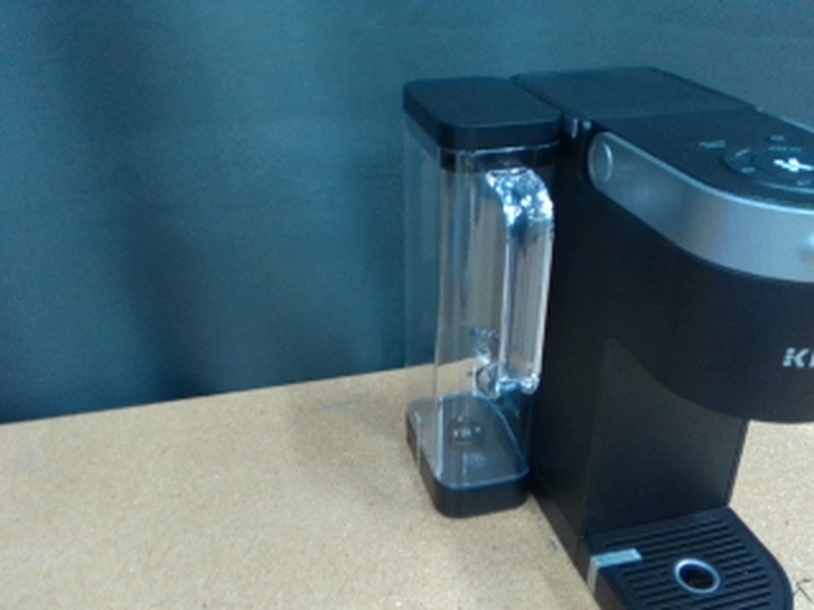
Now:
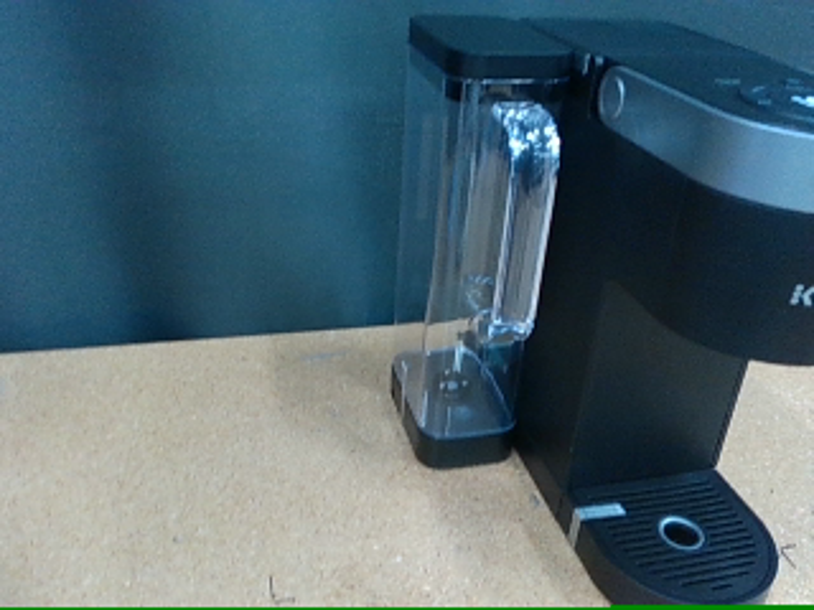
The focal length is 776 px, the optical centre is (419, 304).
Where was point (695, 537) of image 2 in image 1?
[711, 579]
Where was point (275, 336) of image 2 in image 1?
[292, 387]
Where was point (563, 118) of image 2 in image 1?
[555, 180]
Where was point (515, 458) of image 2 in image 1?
[531, 503]
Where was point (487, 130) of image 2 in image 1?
[482, 196]
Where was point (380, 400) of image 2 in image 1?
[396, 448]
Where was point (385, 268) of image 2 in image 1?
[395, 313]
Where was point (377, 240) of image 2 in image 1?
[386, 287]
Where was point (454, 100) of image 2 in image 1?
[449, 170]
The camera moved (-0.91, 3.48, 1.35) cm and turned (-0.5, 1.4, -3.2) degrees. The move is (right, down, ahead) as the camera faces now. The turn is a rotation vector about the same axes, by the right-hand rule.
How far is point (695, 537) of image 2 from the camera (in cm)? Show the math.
Same point in image 1: (711, 579)
Lens distortion: small
Corrected for the turn = (711, 579) rotated by (0.5, -1.4, 3.2) degrees = (673, 584)
Disparity in y = 584 - 537 = 47 px
Pixels from centre = 584 - 304 = 280 px
Depth = (focal length * move down - pixels from centre * move ahead) / disparity = (776 * 3.48 - 280 * 1.35) / 47 = (2700.48 - 378) / 47 = 2322.48 / 47 = 49.4 cm
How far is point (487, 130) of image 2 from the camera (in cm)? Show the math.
Same point in image 1: (482, 196)
Lens distortion: small
Corrected for the turn = (482, 196) rotated by (0.5, -1.4, 3.2) degrees = (469, 192)
Disparity in y = 192 - 130 = 62 px
Pixels from centre = 192 - 304 = -112 px
Depth = (focal length * move down - pixels from centre * move ahead) / disparity = (776 * 3.48 - (-112) * 1.35) / 62 = (2700.48 - (-151.2)) / 62 = 2851.68 / 62 = 46.0 cm
